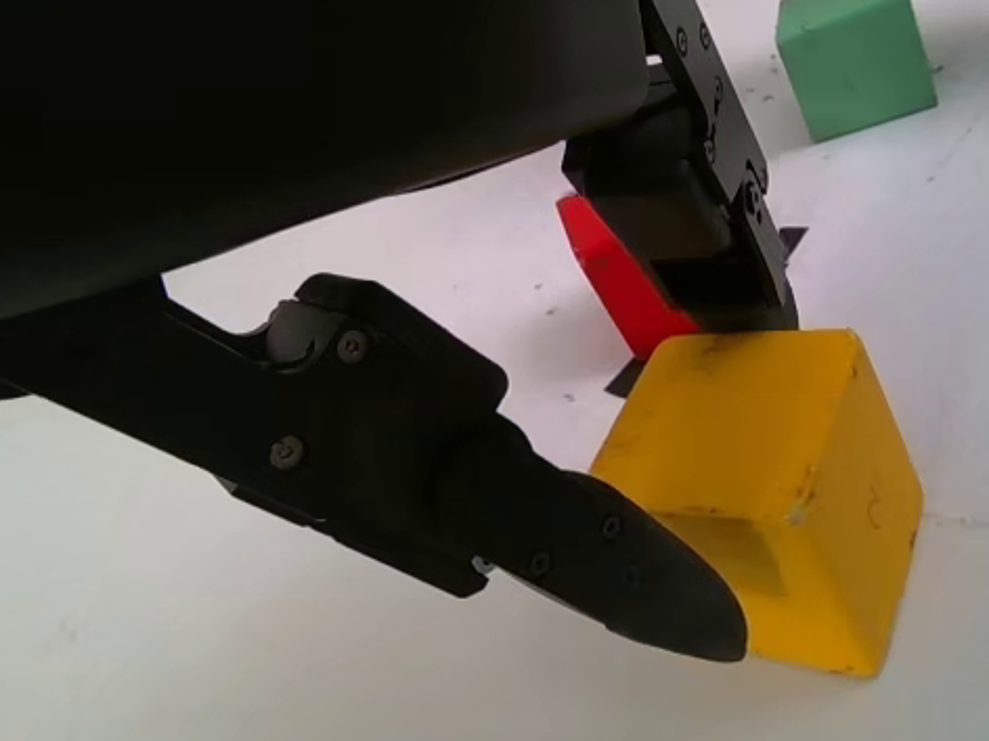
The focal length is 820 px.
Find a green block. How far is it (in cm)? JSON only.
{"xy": [851, 45], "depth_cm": 28.2}
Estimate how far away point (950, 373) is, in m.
0.202
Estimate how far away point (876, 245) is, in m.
0.248
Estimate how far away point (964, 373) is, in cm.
19.9
